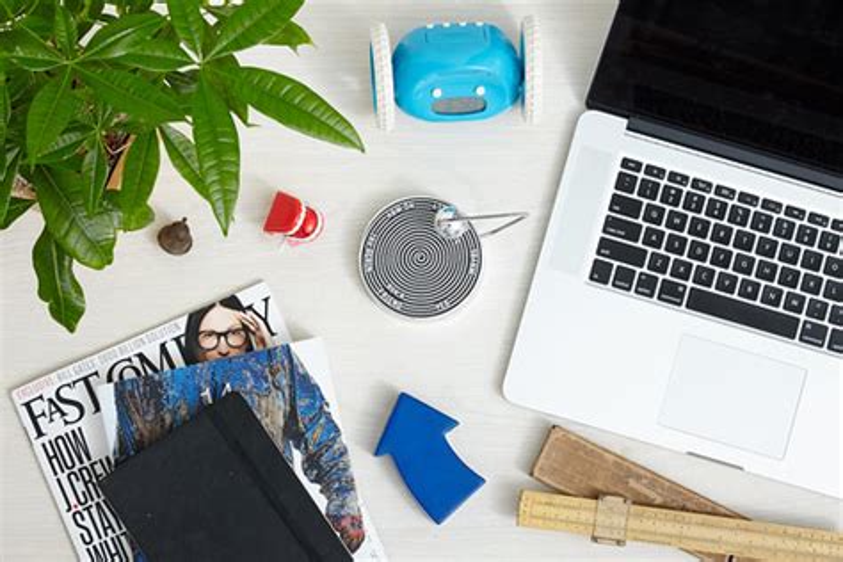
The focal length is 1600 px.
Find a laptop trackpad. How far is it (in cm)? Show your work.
Location: (731, 397)
Opposite edges: (671, 377), (794, 417)
Size in the image = √((794 − 671)² + (417 − 377)²) = 129 px
Physical size ≈ 10.6 cm
Depth = focal length × physical size / size in the image = 1600 × 10.6 / 129 = 131.5 cm
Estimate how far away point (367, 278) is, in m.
1.32
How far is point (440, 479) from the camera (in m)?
1.31
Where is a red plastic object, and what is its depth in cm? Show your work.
Location: (294, 219)
Opposite edges: (269, 210), (321, 230)
Size in the image = √((321 − 269)² + (230 − 210)²) = 56 px
Physical size ≈ 4.5 cm
Depth = focal length × physical size / size in the image = 1600 × 4.5 / 56 = 128.6 cm
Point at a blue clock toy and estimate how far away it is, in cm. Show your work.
Location: (456, 72)
Opposite edges: (372, 75), (539, 68)
Size in the image = √((539 − 372)² + (75 − 68)²) = 167 px
Physical size ≈ 13.4 cm
Depth = focal length × physical size / size in the image = 1600 × 13.4 / 167 = 128.4 cm
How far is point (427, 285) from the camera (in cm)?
132.0
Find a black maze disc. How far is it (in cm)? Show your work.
Location: (418, 260)
Opposite edges: (372, 221), (465, 299)
Size in the image = √((465 − 372)² + (299 − 221)²) = 121 px
Physical size ≈ 10.0 cm
Depth = focal length × physical size / size in the image = 1600 × 10.0 / 121 = 132.2 cm
